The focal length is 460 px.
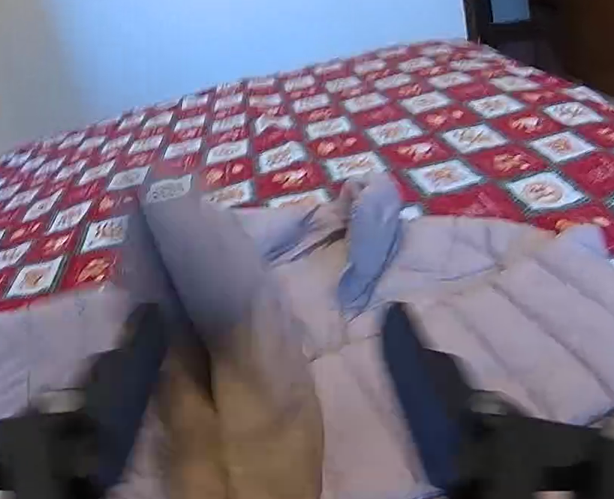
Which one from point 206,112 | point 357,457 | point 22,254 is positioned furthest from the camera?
point 206,112

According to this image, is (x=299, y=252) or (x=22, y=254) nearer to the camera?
(x=299, y=252)

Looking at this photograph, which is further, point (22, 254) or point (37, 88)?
point (37, 88)

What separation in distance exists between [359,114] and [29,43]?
1795 millimetres

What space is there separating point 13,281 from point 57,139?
855mm

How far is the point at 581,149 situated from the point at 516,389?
1.471ft

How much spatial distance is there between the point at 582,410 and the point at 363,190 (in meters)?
0.265

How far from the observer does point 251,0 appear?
1872mm

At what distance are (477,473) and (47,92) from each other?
7.697 feet

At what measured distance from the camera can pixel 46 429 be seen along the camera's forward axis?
2.70 inches

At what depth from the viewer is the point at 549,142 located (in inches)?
23.37

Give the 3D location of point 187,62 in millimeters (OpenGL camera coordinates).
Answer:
(-549, 857, -1965)

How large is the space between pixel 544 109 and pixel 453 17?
167.9 centimetres

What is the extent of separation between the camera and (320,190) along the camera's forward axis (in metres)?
0.625

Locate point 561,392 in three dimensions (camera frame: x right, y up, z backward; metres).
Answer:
(0.155, -0.091, -0.243)

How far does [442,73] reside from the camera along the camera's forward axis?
3.090 ft

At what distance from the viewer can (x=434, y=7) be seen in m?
2.011

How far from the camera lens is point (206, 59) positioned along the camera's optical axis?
197.6cm

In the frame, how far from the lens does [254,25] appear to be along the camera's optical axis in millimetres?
1936

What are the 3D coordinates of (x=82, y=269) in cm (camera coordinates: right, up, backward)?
(-30.0, -3.3, -57.5)

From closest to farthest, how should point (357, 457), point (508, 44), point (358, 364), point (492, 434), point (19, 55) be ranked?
1. point (492, 434)
2. point (357, 457)
3. point (358, 364)
4. point (19, 55)
5. point (508, 44)

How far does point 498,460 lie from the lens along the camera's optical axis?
2.64 inches
